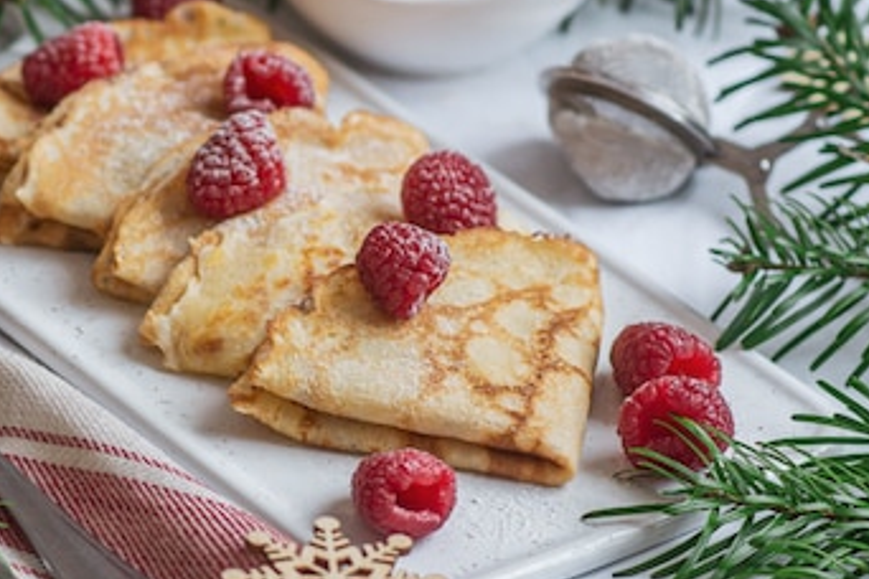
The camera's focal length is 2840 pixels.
Q: Please estimate how far the folded crepe at (445,361) lies from the white ceramic bowl at (420,13). Answer in inches.
A: approx 6.8in
Q: distance camera the white ceramic bowl at (420,13)
Answer in inches.
A: It's about 34.7in away.
Q: At what distance from the camera does the white rectangular serving platter appear? Answer in inches.
A: I'd say 29.8in.
Q: Using depth, how far is the white rectangular serving platter at (196,412) from the spot at (95,123)? Answer in inches.
A: Roughly 4.3in in a straight line.
Q: Would the spot at (451,31) be farther from the viewpoint than the folded crepe at (445,361)? Yes or no?
A: yes
